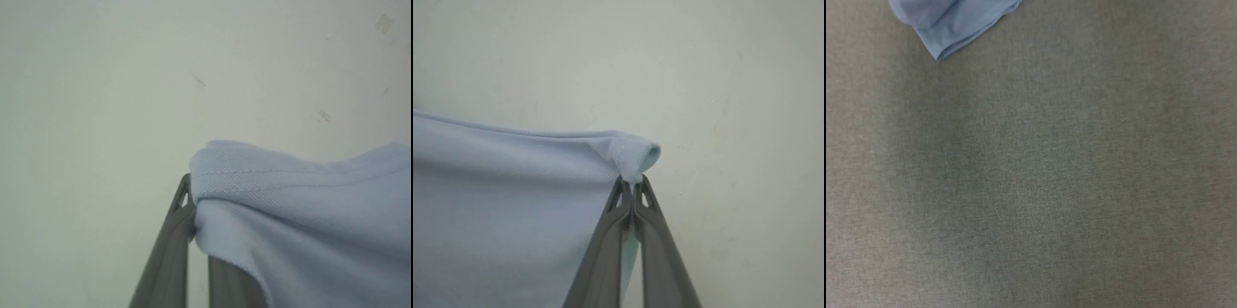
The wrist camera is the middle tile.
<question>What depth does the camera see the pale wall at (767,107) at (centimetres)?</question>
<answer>21.2</answer>
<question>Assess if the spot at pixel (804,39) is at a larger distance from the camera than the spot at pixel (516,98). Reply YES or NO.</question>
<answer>NO</answer>
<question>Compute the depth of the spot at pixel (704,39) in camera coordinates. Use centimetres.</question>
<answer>20.5</answer>
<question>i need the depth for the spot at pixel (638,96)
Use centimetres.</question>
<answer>23.2</answer>
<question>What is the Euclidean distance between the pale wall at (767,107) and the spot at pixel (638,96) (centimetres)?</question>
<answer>13.9</answer>
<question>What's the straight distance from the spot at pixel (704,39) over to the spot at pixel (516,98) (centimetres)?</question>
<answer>21.8</answer>
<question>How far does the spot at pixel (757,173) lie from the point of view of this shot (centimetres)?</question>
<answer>23.7</answer>
